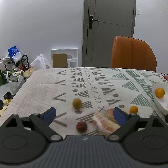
Q: the olive-green round fruit at <77, 103>, width
Answer in cm. Number only.
A: 2.6
Q: Which is the more distant of the small dark red fruit at <81, 127> and the olive-green round fruit at <77, 103>?
A: olive-green round fruit
